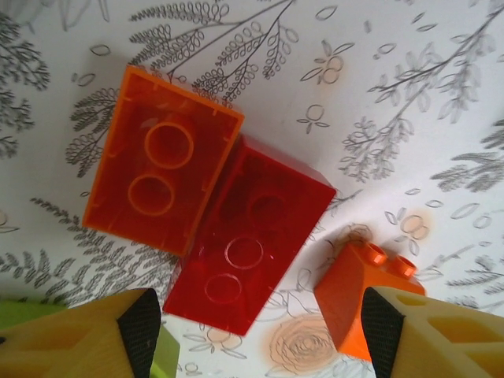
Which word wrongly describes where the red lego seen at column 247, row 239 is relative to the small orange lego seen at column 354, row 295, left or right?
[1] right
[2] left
1
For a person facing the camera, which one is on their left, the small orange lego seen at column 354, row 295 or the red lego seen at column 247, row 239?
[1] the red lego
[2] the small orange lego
2
